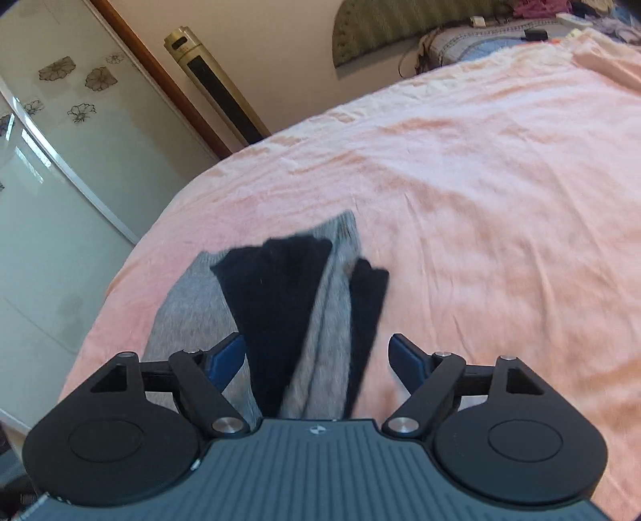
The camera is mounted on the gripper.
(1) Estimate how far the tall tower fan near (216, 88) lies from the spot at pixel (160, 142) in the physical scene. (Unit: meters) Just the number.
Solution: 0.376
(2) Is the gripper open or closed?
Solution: It is open.
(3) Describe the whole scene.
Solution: A bed covered with a pale pink and peach sheet fills most of the view, with grey and black fabric lying on it near the gripper. Behind the bed are a plain wall, a tall gold and black object, and a cluttered surface with assorted items. On the left are glossy pale panels decorated with flower or leaf shapes.
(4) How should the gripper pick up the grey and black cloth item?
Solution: Pinch a raised fold of the fabric gently and lift it slowly, without catching the bedding underneath.
